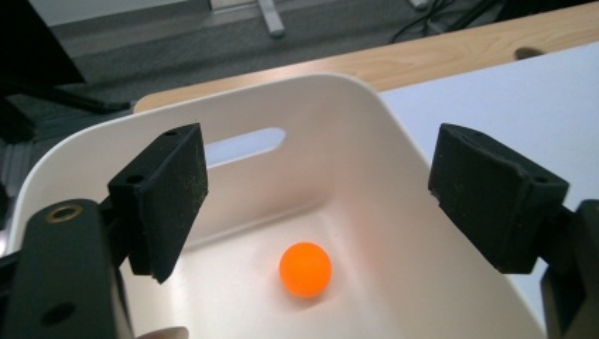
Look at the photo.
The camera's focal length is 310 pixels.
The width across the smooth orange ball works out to 40 mm.
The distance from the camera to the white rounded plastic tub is 266 mm.
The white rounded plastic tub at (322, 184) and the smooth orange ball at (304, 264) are 69 mm apart.
